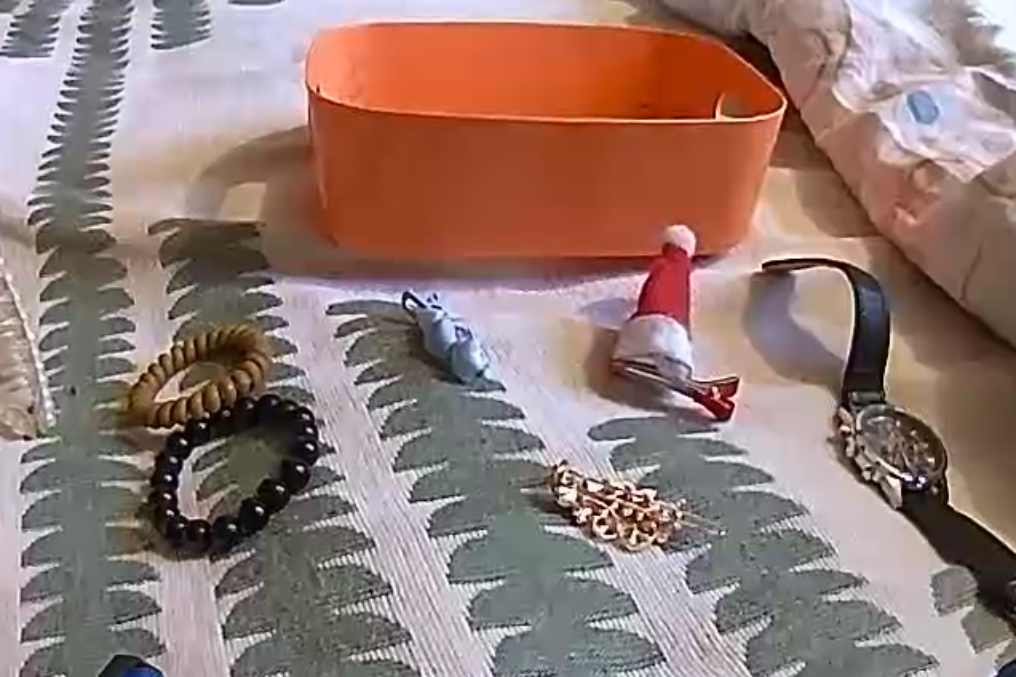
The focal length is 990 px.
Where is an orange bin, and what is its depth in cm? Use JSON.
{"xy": [467, 138], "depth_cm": 36.2}
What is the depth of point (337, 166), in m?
0.38
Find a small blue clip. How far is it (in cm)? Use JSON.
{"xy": [440, 332], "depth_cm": 34.5}
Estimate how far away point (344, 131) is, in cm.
36.3
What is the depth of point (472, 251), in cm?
39.8
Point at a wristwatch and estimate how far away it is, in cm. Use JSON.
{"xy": [893, 447], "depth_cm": 33.8}
